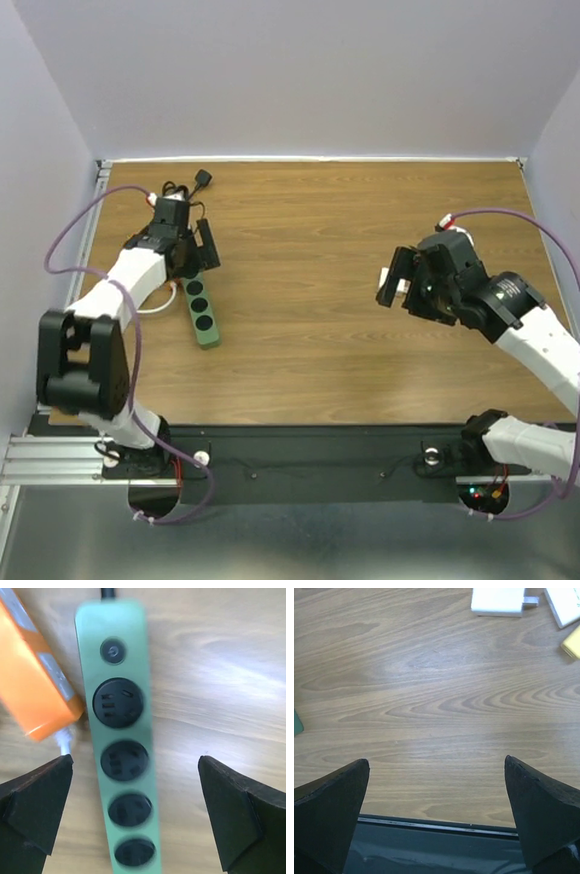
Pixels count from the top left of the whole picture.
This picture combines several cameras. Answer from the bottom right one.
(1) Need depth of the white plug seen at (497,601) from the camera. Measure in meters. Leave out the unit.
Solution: 0.253
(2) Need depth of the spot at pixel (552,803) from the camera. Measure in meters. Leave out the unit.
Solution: 0.082
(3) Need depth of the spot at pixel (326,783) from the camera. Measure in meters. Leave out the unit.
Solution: 0.102
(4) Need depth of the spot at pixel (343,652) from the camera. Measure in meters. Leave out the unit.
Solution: 0.375
